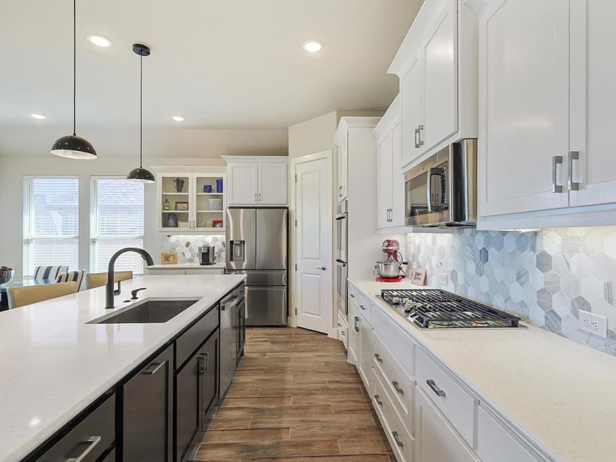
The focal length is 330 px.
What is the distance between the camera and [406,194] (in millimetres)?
2135

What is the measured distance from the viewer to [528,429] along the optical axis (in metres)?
0.73

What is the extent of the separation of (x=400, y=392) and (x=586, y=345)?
2.80 ft

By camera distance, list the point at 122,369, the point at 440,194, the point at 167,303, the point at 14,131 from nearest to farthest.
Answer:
the point at 122,369
the point at 440,194
the point at 167,303
the point at 14,131

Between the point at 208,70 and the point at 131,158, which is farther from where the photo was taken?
the point at 131,158

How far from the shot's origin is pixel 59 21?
8.50 ft

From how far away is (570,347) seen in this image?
3.97ft

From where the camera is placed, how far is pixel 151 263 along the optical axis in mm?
1857

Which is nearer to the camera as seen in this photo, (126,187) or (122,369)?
(122,369)

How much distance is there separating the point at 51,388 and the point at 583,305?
1781 millimetres

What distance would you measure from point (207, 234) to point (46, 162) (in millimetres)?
3087

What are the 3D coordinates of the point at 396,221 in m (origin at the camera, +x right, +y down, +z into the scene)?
(0.74, -0.08, 2.72)

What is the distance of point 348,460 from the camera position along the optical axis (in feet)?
6.30

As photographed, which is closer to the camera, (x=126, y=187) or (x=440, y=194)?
(x=440, y=194)

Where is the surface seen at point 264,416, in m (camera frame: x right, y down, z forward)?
(-0.32, 1.36, 2.40)

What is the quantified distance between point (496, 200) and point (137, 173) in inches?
130

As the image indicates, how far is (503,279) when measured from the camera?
1717 millimetres

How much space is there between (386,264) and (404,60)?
1.69 m

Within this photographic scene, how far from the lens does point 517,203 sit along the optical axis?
111cm

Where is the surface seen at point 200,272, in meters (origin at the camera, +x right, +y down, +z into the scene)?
(-1.64, 0.64, 5.02)

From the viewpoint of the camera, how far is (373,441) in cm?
210

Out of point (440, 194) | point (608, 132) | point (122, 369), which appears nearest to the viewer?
point (608, 132)

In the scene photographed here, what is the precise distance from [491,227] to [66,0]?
312cm
